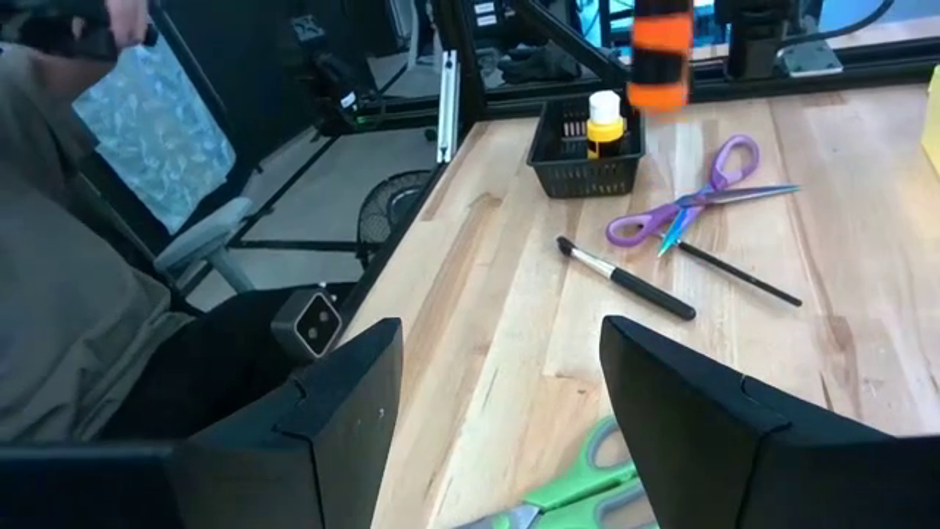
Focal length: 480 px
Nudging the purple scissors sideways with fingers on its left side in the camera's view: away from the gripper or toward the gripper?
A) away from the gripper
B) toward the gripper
A

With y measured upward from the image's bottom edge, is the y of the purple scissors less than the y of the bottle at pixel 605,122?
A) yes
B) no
A

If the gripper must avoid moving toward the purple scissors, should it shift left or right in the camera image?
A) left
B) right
A

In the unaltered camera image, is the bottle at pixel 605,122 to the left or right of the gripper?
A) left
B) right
B

